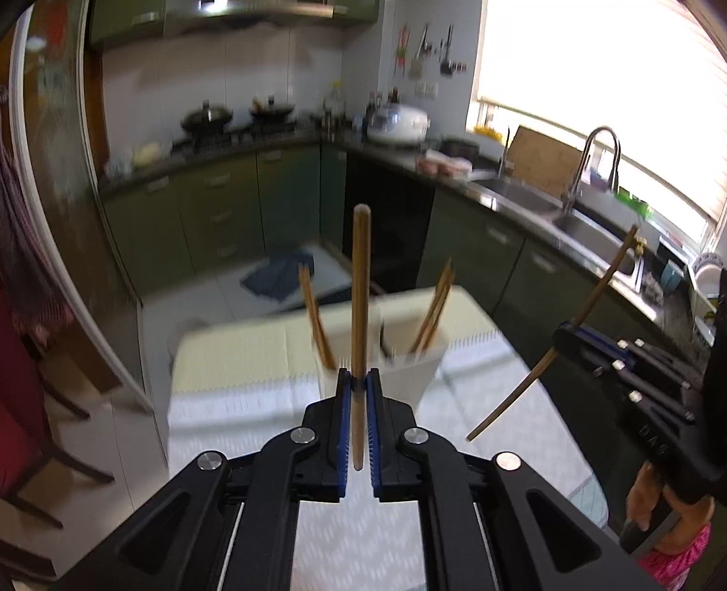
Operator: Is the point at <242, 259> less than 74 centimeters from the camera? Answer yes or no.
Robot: no
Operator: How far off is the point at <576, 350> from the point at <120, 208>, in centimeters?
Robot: The point at <120, 208> and the point at <576, 350> are 171.6 centimeters apart.
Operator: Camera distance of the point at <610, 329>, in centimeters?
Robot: The z-distance from the camera to the point at <610, 329> is 63.7 centimeters.
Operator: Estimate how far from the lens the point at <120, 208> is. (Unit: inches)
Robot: The distance between the lens and the point at <120, 208> is 42.4 inches.
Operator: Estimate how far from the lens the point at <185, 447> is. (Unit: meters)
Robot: Seen from the camera, the point at <185, 447> lies at a depth of 0.325 meters.
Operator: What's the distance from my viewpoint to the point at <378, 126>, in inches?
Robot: Seen from the camera, the point at <378, 126> lies at a depth of 53.6 inches.
